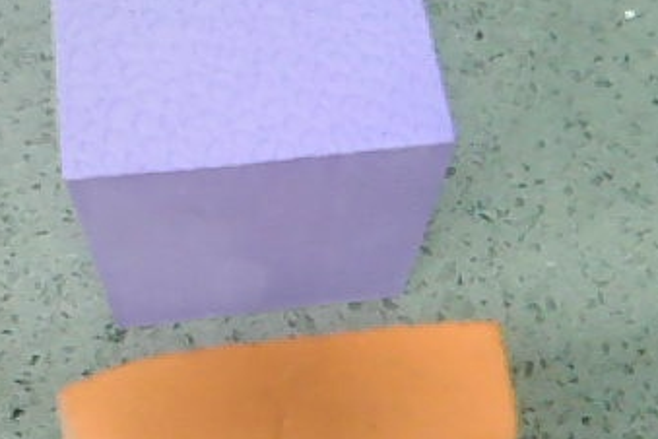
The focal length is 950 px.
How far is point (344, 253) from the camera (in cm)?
17.7
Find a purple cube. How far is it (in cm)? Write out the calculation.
Pixel: (257, 131)
Opposite edges: (58, 106), (442, 83)
Size in pixels = √((442 - 58)² + (106 - 83)²) = 385 px
Physical size ≈ 6.0 cm
Distance = focal length × physical size / size in pixels = 950 × 6.0 / 385 = 14.8 cm
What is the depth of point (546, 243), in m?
0.21
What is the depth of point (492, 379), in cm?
12.2
